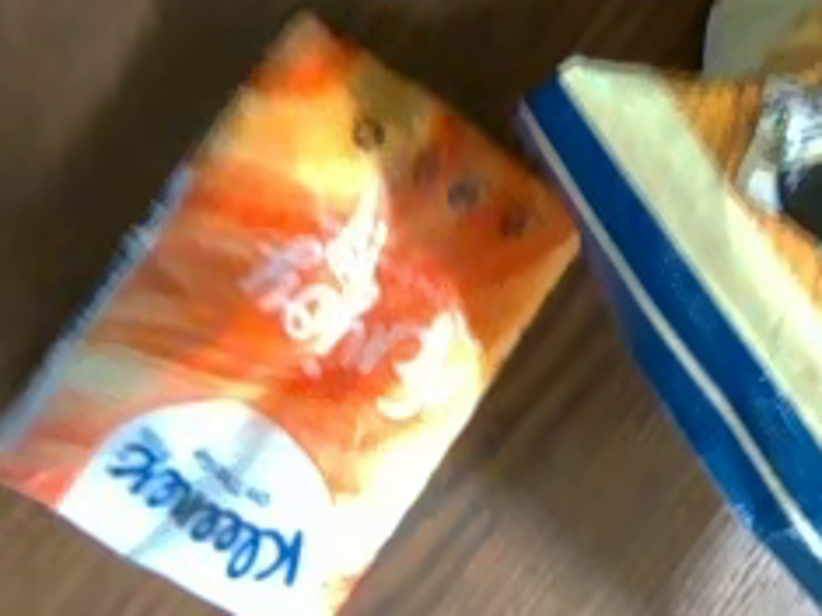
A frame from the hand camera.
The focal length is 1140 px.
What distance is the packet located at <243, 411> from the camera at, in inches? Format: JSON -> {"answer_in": 5.6}
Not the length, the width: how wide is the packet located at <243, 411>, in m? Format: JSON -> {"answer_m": 0.049}
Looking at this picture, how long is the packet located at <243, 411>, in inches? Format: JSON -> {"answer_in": 2.7}
